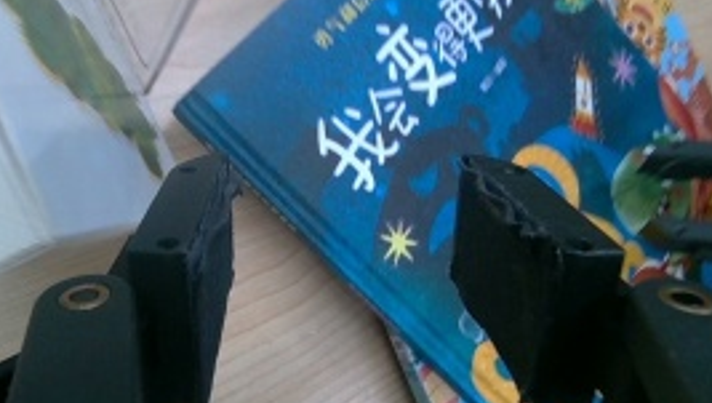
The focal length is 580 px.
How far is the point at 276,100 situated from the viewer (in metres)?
0.223

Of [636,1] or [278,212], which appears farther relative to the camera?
[636,1]

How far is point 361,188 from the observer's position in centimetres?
23.5

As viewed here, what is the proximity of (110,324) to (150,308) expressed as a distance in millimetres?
10

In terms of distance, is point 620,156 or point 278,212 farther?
point 620,156

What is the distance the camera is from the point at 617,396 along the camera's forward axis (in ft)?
0.255

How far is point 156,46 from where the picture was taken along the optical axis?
23.2 cm

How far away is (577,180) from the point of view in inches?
11.59

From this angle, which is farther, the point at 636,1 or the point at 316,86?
the point at 636,1

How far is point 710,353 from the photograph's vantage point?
65 mm

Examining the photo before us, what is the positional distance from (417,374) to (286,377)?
54 mm

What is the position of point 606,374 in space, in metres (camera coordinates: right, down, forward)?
(0.033, 0.023, 0.081)

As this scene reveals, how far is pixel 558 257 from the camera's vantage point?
0.078 metres

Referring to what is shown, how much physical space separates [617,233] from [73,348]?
0.943ft

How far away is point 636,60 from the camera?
1.092 feet

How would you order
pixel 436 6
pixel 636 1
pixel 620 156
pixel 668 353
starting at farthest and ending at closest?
pixel 636 1, pixel 620 156, pixel 436 6, pixel 668 353

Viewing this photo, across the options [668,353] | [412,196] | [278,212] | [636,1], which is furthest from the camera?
[636,1]

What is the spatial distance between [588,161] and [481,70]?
73mm

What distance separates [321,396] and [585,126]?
0.608 ft

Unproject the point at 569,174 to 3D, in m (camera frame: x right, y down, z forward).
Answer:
(0.101, -0.013, 0.292)

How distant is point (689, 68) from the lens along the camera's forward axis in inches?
14.62

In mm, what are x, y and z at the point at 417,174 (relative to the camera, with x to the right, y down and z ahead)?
(25, -11, 249)

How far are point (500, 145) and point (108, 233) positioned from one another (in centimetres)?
19.4
